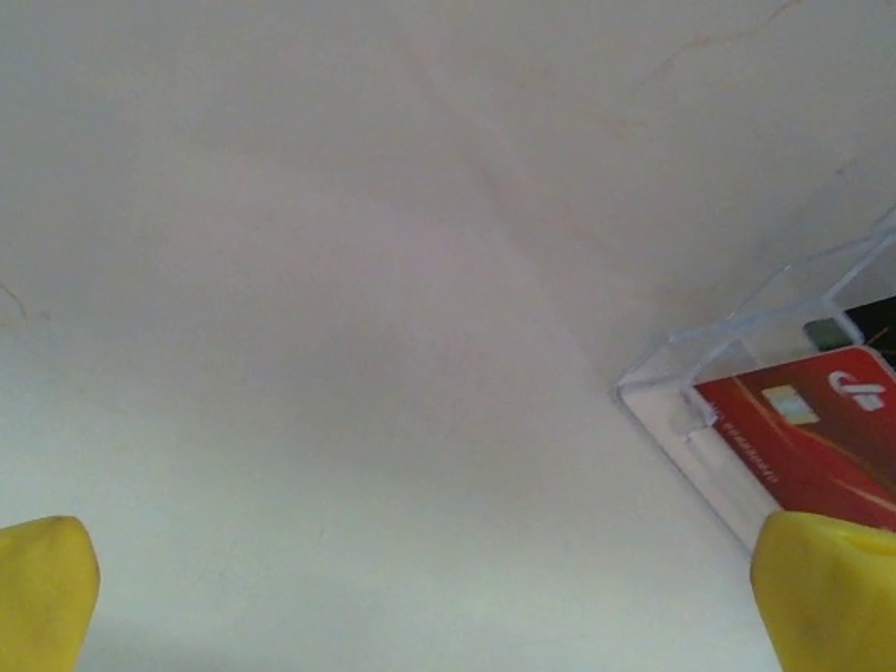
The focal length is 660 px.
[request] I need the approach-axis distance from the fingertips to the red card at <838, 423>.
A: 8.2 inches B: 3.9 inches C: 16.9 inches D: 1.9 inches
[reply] D
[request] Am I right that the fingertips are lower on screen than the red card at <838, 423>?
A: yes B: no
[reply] A
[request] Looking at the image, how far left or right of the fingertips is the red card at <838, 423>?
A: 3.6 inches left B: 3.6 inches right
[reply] B
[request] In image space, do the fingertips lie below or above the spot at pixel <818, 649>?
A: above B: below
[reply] A
